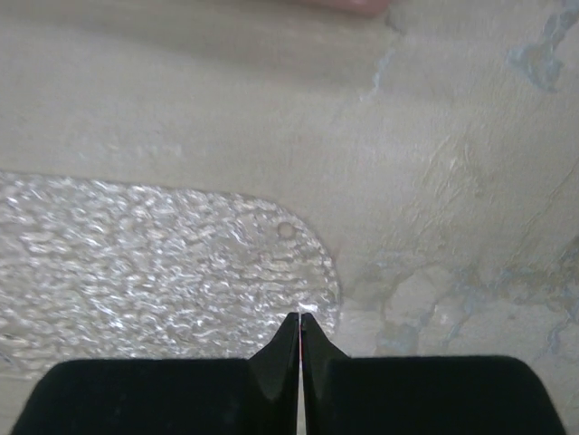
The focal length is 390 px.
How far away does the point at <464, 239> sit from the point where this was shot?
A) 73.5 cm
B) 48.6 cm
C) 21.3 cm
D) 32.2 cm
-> C)
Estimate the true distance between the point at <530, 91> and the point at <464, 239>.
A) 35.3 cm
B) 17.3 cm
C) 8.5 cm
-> C)
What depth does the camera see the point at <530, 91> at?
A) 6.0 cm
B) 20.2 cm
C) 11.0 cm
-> B)
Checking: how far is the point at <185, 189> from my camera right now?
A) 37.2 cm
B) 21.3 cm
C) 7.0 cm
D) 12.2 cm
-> B)
